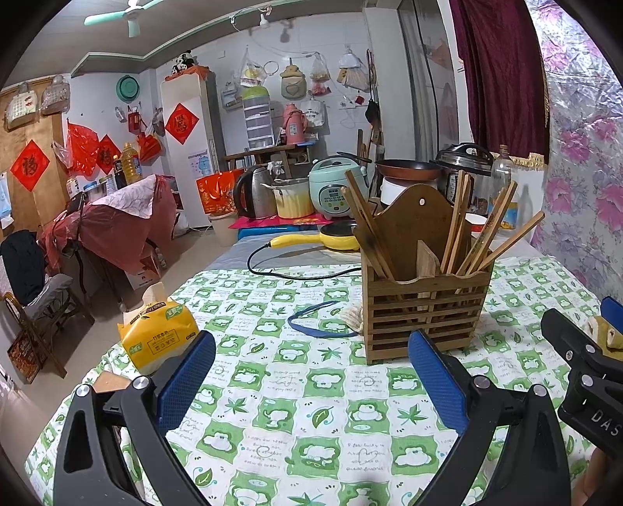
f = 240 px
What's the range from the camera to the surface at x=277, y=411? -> Around 218 mm.
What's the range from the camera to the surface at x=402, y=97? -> Around 1648 mm.
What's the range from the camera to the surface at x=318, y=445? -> Around 178 mm.
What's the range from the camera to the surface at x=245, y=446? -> Around 177 mm.
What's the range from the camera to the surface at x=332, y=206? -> Around 814 mm.
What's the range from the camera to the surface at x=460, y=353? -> Around 254 mm.
